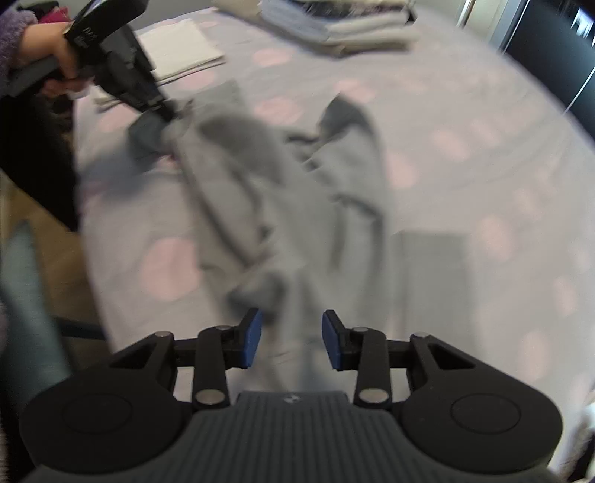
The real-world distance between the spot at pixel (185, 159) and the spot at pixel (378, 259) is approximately 0.23 m.
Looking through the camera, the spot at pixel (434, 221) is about 0.32 m away.
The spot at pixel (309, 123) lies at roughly 0.37 m from the camera.
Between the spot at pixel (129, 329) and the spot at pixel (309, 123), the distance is 0.35 m.
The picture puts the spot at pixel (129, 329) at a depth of 0.24 m.
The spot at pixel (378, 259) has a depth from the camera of 0.25 m.
